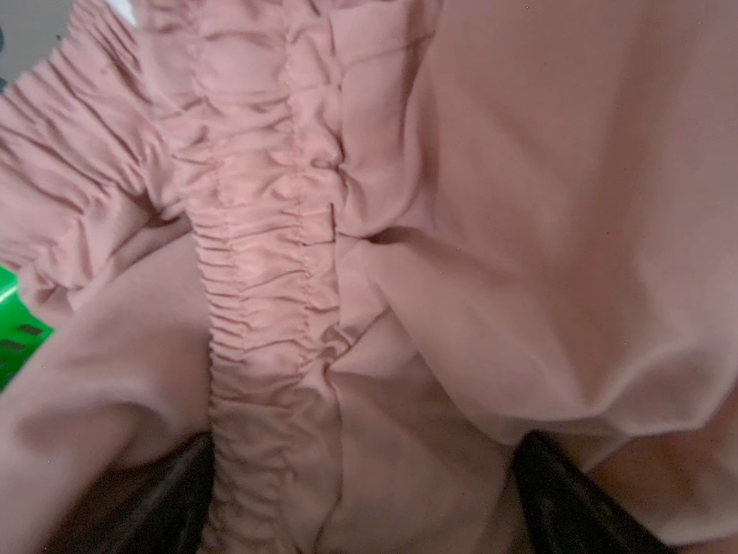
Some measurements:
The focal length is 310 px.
Along the camera's viewing axis, the spot at (73,203) is 8.1 cm out.
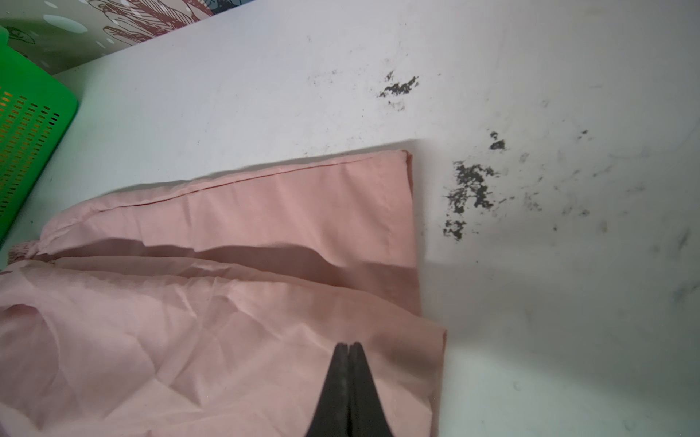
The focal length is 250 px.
Along the camera's viewing axis, the spot at (369,167) is 16.2 cm out.
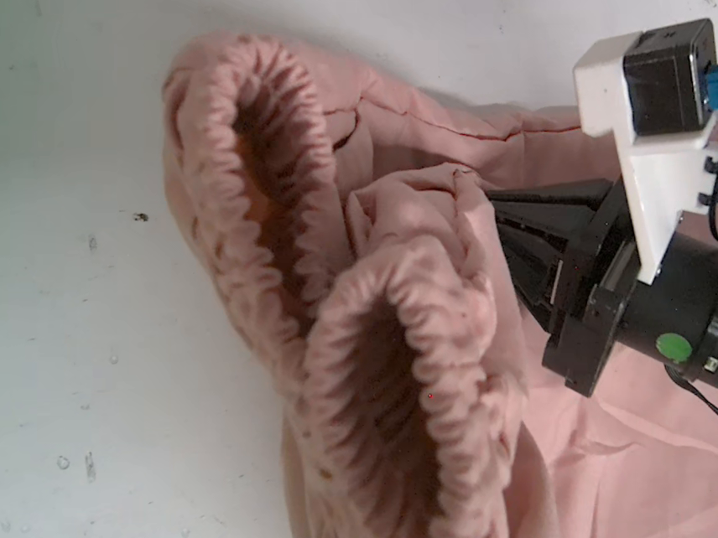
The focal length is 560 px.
Along the camera's viewing axis, the spot at (62,373) is 27.7 cm out.
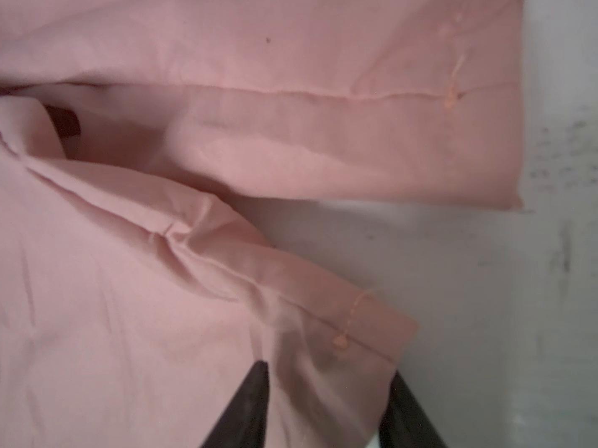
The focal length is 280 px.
Along the camera's viewing axis, the spot at (60,295) is 15.2 cm out.
